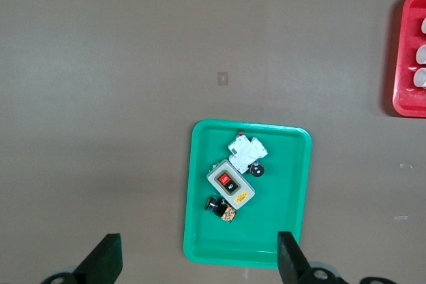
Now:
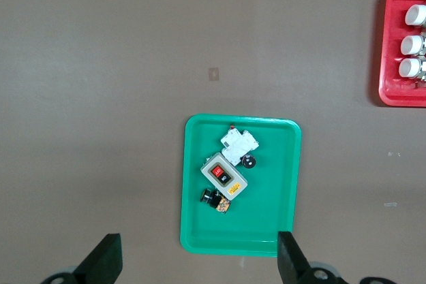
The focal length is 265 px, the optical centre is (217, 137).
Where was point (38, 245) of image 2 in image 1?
[35, 250]
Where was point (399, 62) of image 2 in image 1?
[413, 71]
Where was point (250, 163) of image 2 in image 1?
[258, 171]
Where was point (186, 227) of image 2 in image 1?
[189, 236]
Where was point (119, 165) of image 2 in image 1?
[122, 170]
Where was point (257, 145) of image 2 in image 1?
[266, 153]
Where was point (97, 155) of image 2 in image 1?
[100, 158]
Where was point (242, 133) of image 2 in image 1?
[250, 140]
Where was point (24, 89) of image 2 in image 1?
[27, 88]
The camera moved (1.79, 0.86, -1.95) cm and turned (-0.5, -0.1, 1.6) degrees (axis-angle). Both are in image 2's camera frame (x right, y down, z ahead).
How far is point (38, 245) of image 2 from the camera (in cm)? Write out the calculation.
Same point in image 1: (35, 250)
Lens distortion: small
Corrected for the turn = (35, 250) rotated by (0.5, 0.1, -1.6) degrees = (40, 252)
Disparity in y = 252 − 245 = 7 px, too small to triangulate
Depth ≈ 64.8 cm
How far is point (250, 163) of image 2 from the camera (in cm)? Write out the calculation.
Same point in image 1: (258, 171)
Lens distortion: small
Corrected for the turn = (258, 171) rotated by (0.5, 0.1, -1.6) degrees = (259, 167)
Disparity in x = 259 − 250 = 9 px, too small to triangulate
Depth ≈ 58.3 cm
